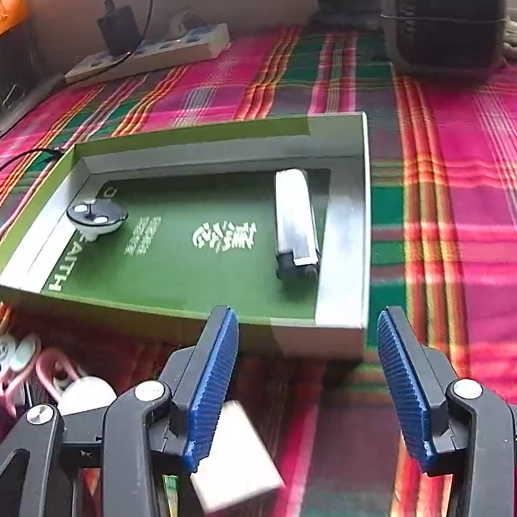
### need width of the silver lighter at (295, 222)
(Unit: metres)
The silver lighter at (295, 222): about 0.022 m.

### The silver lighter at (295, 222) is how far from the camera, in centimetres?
Roughly 21.4 cm from the viewpoint.

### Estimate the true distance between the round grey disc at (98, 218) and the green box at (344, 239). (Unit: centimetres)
Roughly 16.2 cm in a straight line.

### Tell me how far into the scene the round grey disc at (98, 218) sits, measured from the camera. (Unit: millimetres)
Estimated at 231 mm.

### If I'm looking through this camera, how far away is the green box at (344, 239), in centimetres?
About 21.5 cm from the camera.

